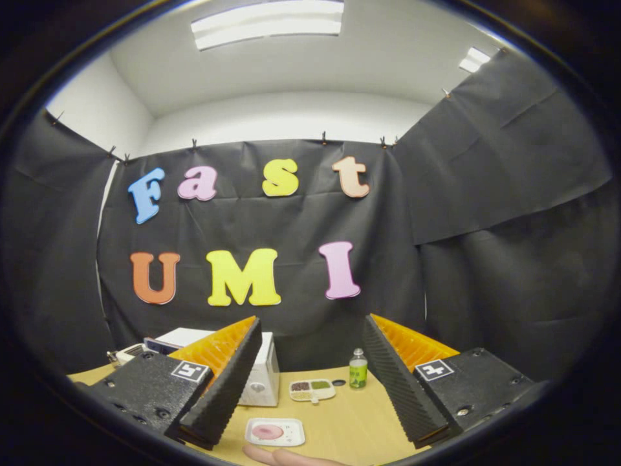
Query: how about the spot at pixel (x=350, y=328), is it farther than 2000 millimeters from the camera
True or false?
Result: False
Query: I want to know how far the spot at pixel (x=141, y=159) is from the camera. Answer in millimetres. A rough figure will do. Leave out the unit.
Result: 834
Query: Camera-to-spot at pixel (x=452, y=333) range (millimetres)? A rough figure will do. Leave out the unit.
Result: 624
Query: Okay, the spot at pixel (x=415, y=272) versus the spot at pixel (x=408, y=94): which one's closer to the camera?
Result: spot at pixel (x=415, y=272)
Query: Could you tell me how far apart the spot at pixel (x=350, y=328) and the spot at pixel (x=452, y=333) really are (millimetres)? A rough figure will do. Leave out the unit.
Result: 476
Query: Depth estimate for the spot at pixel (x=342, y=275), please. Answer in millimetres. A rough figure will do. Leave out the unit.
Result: 885
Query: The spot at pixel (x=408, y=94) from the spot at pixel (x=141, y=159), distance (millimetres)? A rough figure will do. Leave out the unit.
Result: 2512
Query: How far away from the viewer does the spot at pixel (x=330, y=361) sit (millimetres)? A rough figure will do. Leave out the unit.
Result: 778
